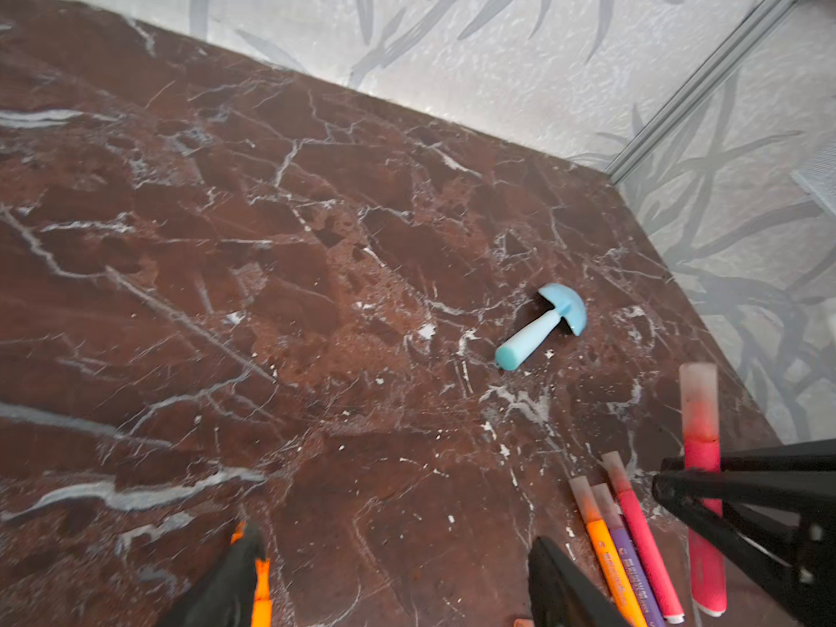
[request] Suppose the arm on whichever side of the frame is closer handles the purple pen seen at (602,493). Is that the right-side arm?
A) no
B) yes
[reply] B)
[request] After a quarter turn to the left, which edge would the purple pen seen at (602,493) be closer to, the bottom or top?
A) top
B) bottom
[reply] A)
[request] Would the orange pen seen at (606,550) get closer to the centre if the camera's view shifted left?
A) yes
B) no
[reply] B)
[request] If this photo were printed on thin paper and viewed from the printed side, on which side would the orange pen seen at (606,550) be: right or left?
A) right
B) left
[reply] A)
